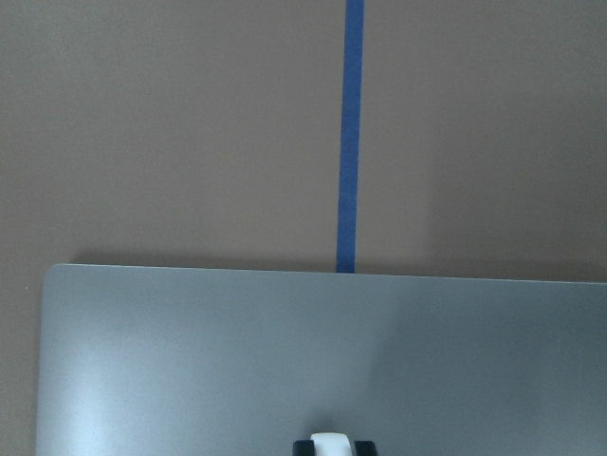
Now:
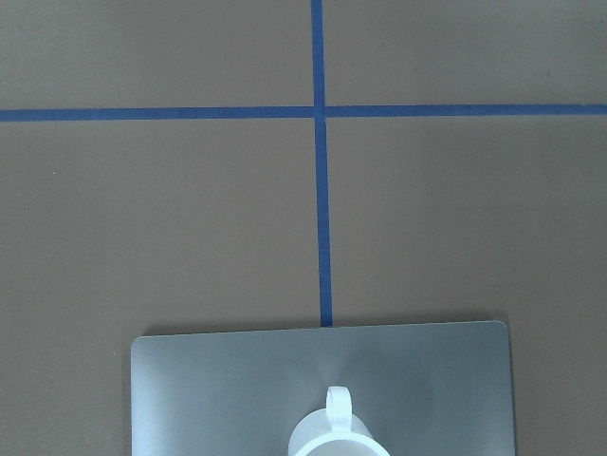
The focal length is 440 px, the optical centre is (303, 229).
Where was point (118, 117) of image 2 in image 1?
out of view
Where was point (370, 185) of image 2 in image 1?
[428, 60]
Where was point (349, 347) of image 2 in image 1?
[378, 305]
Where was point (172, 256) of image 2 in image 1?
[119, 150]
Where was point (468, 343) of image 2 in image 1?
[570, 314]
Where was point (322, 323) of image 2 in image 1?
[339, 267]
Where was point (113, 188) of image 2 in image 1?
[41, 44]
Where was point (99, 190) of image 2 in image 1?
[20, 46]
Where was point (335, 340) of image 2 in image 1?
[356, 293]
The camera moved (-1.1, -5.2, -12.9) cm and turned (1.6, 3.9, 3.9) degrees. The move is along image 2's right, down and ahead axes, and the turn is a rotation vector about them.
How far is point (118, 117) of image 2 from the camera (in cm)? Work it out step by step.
Match in image 1: out of view, so can't triangulate
Depth ≈ 36.8 cm
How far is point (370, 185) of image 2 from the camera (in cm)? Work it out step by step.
Match in image 1: (428, 60)
Lens distortion: small
With the camera's turn undone = (428, 60) rotated by (-1.6, -3.9, -3.9) degrees = (384, 70)
Disparity in y = 70 - 185 = -115 px
Pixels from centre = 70 - 229 = -159 px
Depth = (focal length * move down - pixels from centre * move ahead) / disparity = (440 * (-5.2) - (-159) * (-12.9)) / (-115) = (-2288 - 2051.1) / (-115) = -4339.1 / (-115) = 37.7 cm
